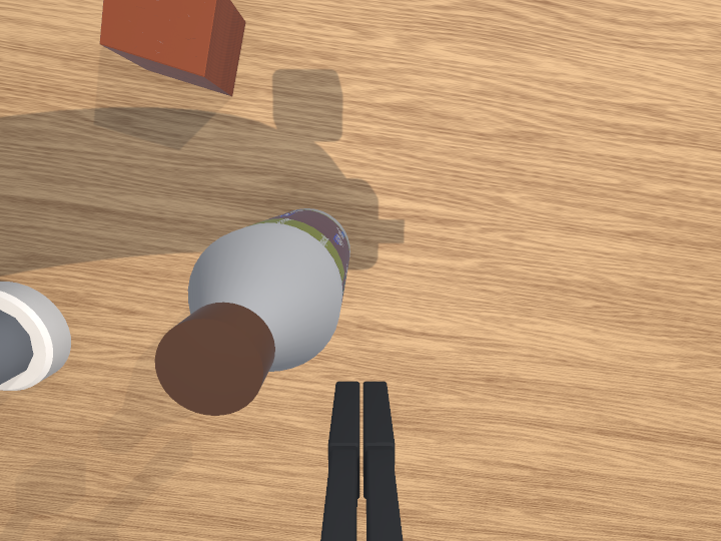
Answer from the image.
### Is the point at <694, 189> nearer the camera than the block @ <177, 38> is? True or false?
False

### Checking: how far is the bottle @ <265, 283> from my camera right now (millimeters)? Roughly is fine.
115

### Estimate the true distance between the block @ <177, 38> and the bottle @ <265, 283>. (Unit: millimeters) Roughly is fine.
169

